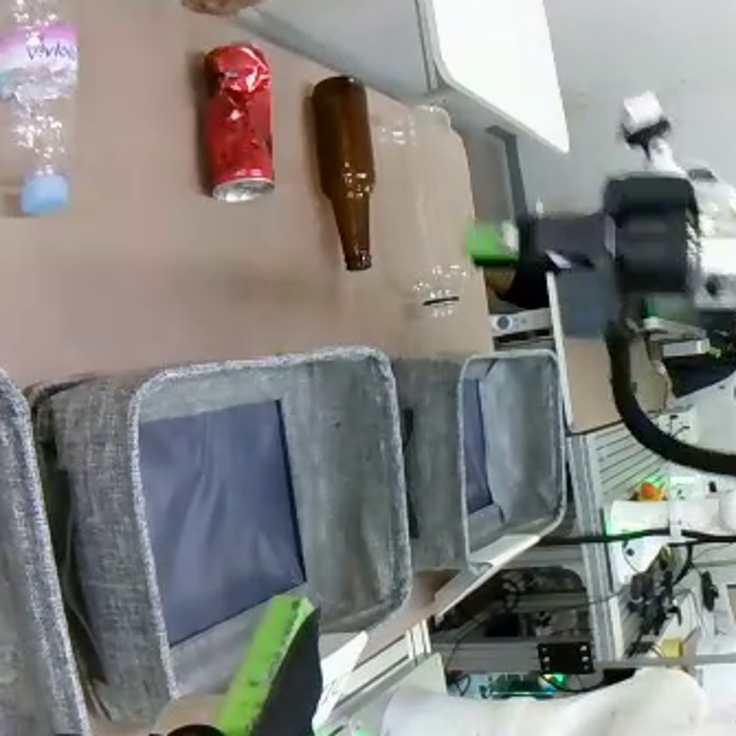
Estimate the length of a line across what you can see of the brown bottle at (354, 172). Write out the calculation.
True size ≈ 5.4 cm
Edges: (319, 176), (374, 170)
Size in the image = √((374 − 319)² + (176 − 170)²) = 55 px
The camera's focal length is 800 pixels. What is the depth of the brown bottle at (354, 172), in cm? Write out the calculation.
Distance = focal length × true size / size in the image = 800 × 5.4 / 55 = 78.5 cm
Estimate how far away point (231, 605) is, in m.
0.581
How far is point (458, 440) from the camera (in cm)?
75.7
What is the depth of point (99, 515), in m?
0.407
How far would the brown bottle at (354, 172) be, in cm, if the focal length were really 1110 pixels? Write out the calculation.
Distance = focal length × true size / size in the image = 1110 × 5.4 / 55 = 109.0 cm
